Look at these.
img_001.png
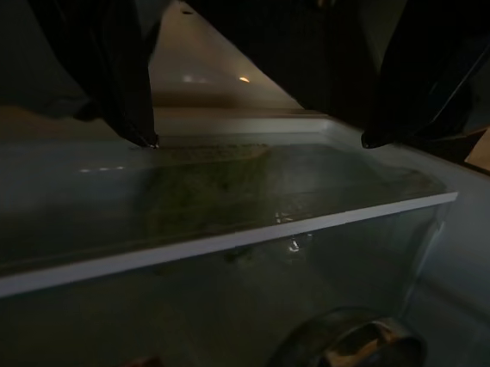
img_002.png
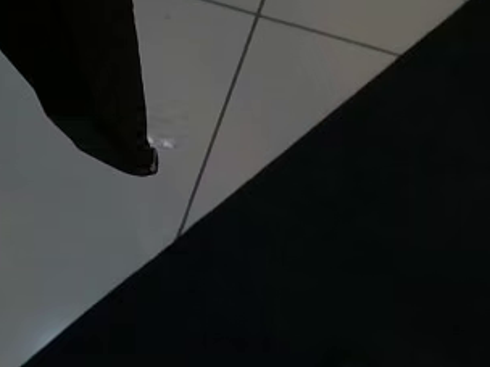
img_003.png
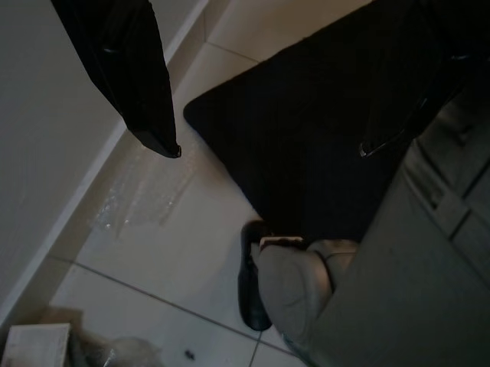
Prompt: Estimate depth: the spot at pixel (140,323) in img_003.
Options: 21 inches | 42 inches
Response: 21 inches

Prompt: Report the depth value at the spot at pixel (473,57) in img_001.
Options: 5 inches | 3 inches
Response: 3 inches

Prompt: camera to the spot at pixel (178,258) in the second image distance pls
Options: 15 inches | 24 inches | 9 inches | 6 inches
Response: 24 inches

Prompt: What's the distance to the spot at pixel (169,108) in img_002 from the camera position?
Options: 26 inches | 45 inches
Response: 26 inches

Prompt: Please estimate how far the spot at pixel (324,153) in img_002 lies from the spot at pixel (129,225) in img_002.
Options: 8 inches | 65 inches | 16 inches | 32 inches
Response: 8 inches

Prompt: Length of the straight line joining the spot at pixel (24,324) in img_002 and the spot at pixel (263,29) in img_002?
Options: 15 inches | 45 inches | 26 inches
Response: 15 inches

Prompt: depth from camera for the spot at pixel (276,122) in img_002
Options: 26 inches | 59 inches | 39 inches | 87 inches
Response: 26 inches

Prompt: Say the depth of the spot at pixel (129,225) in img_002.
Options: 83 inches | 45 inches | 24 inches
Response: 24 inches

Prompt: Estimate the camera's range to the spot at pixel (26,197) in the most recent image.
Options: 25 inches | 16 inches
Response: 16 inches

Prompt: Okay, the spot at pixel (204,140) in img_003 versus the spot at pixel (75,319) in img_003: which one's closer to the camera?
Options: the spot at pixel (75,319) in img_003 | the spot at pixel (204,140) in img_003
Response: the spot at pixel (75,319) in img_003

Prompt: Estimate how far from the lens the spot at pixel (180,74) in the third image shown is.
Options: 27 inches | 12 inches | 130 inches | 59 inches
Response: 27 inches

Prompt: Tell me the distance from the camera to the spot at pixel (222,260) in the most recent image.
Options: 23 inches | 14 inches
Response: 23 inches

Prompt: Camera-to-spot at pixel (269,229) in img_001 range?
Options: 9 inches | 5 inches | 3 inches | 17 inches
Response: 9 inches

